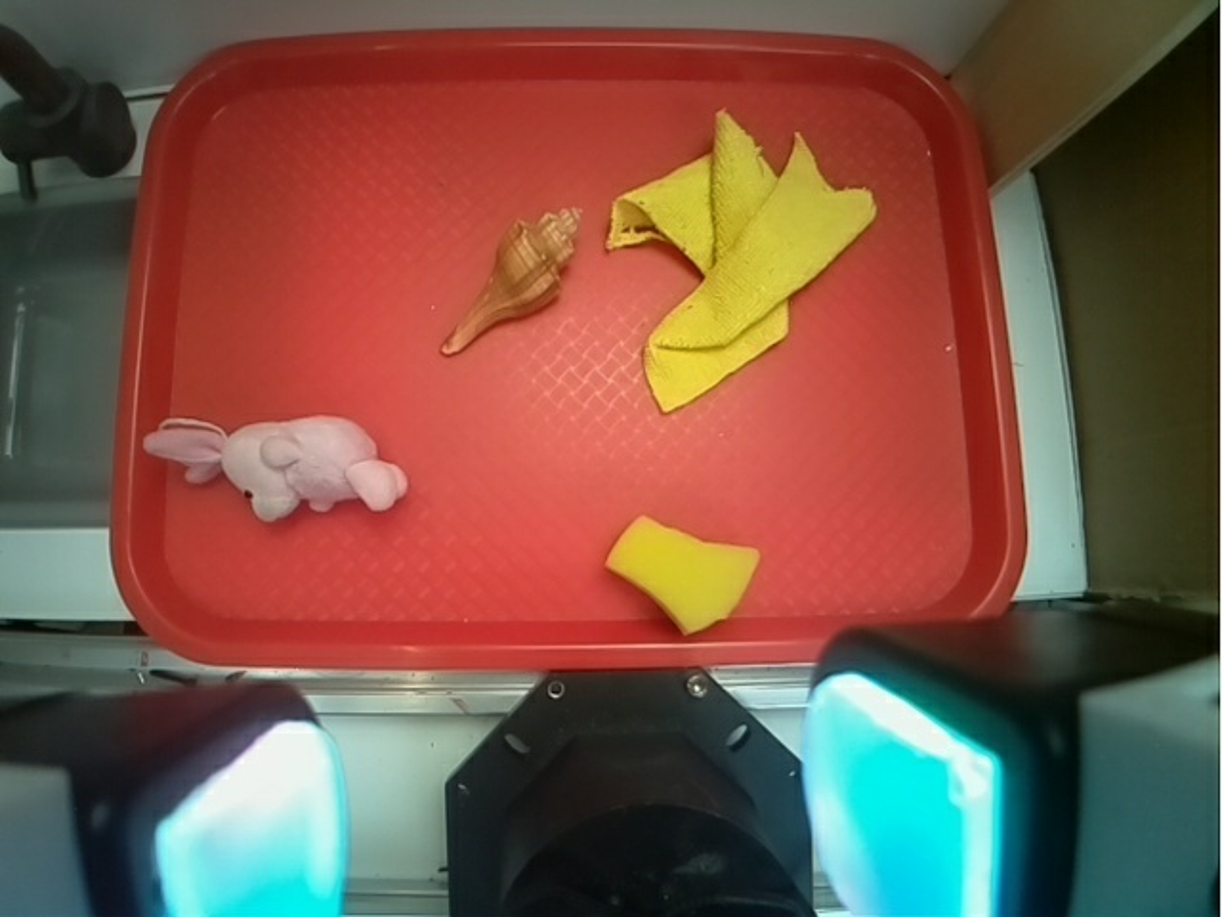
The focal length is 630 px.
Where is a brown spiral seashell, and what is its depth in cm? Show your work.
Location: (516, 283)
Edge pixels: (492, 272), (546, 303)
Size in the image = √((546 − 492)² + (303 − 272)²) = 62 px
Real size ≈ 2.7 cm
Depth = focal length × real size / size in the image = 630 × 2.7 / 62 = 27.4 cm
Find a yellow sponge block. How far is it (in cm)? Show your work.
Location: (684, 574)
Edge pixels: (608, 559), (742, 597)
Size in the image = √((742 − 608)² + (597 − 559)²) = 139 px
Real size ≈ 5.6 cm
Depth = focal length × real size / size in the image = 630 × 5.6 / 139 = 25.4 cm
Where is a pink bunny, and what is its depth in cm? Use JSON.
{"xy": [283, 461], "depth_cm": 24.6}
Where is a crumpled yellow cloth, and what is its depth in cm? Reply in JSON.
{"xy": [741, 247], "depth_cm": 27.5}
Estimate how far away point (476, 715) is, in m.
0.279
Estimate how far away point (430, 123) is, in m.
0.299
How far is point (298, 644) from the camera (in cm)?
26.6
